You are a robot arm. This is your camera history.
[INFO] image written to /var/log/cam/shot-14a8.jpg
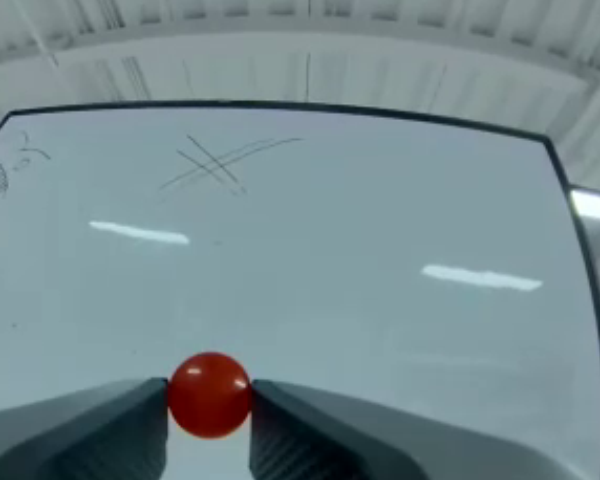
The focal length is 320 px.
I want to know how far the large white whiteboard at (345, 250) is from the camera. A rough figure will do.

41 cm

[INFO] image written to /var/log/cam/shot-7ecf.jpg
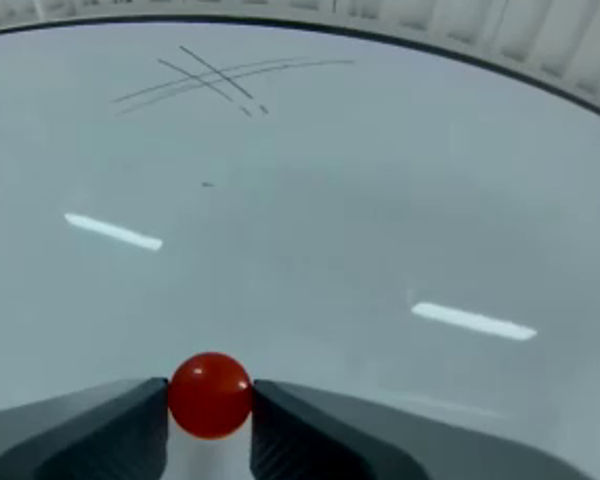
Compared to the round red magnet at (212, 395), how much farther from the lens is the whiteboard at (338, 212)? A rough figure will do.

9 cm

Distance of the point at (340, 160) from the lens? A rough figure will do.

22 cm

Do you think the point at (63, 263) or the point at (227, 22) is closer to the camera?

the point at (63, 263)

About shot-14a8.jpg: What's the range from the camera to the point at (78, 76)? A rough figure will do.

162 cm

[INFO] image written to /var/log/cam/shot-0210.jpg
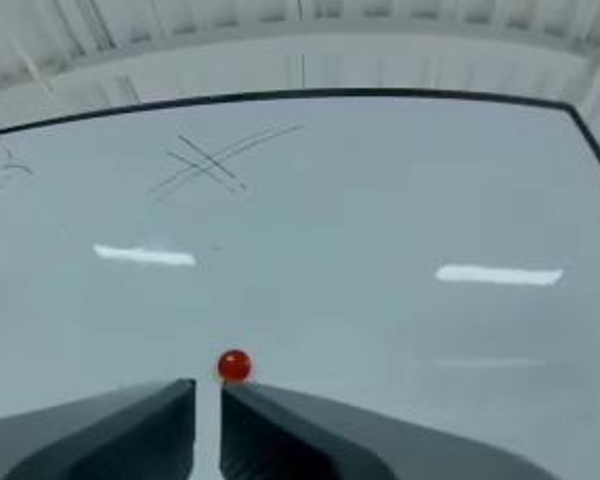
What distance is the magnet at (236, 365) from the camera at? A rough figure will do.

27 cm

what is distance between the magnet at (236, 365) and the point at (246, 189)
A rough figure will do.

21 cm

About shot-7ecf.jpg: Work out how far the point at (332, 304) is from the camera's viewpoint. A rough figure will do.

16 cm

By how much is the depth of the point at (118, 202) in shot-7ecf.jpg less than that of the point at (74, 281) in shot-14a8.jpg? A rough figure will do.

19 cm

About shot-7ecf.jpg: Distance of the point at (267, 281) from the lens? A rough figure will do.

16 cm

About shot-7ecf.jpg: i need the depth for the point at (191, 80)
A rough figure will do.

26 cm

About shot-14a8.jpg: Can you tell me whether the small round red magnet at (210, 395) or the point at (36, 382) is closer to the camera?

the small round red magnet at (210, 395)

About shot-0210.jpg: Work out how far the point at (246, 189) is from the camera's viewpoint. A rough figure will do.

39 cm

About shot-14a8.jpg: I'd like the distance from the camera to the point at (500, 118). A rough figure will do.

198 cm

